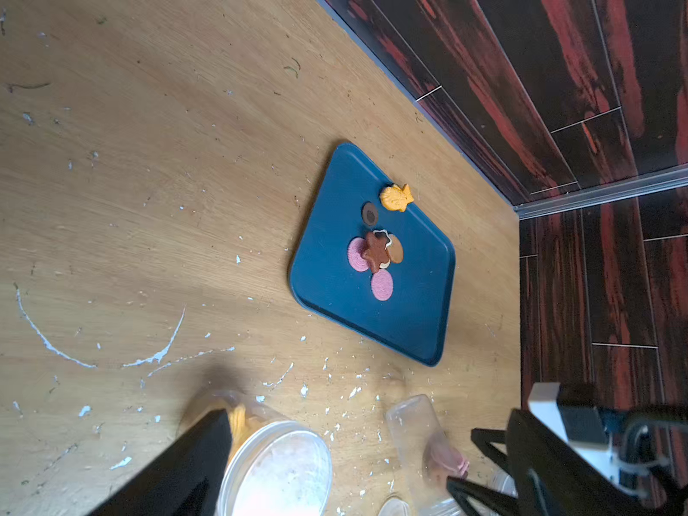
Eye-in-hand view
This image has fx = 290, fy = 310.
Which is farther out, pixel (592, 207) or pixel (66, 314)? Answer in a sentence.
I think pixel (592, 207).
Which is farther out, pixel (592, 50) or pixel (235, 194)? Answer in a sentence.
I think pixel (592, 50).
Which is farther out, pixel (641, 261) or pixel (380, 85)? Answer in a sentence.
I think pixel (641, 261).
